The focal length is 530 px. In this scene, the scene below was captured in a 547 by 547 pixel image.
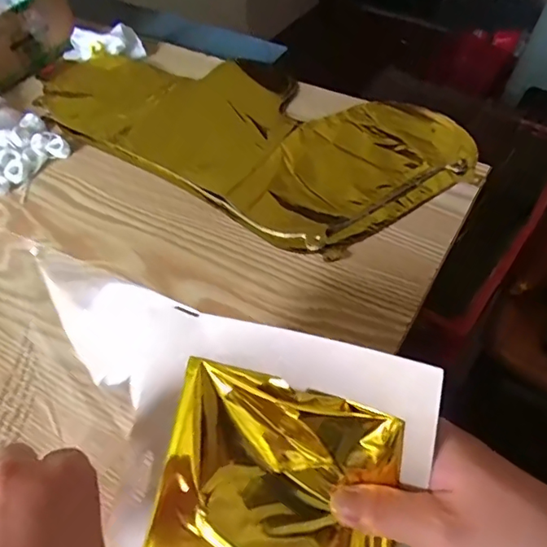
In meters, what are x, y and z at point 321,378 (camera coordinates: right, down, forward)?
(0.024, 0.053, 0.269)

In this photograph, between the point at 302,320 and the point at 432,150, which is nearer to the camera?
the point at 302,320

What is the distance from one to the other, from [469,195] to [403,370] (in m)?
0.264

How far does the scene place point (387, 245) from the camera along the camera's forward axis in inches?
16.78

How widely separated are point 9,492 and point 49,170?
374 mm

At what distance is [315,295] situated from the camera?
400mm

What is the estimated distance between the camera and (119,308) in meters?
0.306

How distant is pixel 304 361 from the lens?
0.272m

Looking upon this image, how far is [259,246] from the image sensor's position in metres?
0.433

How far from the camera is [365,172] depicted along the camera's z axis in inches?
18.65

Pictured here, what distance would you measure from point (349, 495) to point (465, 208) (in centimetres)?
27.6

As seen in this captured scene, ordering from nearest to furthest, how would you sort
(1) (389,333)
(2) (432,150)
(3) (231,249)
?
1. (1) (389,333)
2. (3) (231,249)
3. (2) (432,150)

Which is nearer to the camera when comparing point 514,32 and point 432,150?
point 432,150

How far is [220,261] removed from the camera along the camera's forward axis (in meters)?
0.425

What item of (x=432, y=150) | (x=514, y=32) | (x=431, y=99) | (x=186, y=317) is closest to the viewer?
(x=186, y=317)

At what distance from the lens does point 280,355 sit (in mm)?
277

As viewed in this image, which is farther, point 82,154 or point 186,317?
point 82,154

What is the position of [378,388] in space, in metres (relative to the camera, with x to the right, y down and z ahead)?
(0.050, 0.055, 0.255)

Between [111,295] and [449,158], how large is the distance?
0.331 metres

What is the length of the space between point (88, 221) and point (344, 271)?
226mm

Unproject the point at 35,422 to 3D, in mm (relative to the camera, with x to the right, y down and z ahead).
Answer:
(-132, 83, 297)

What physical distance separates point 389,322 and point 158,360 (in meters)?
0.166

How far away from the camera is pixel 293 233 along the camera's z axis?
437 millimetres
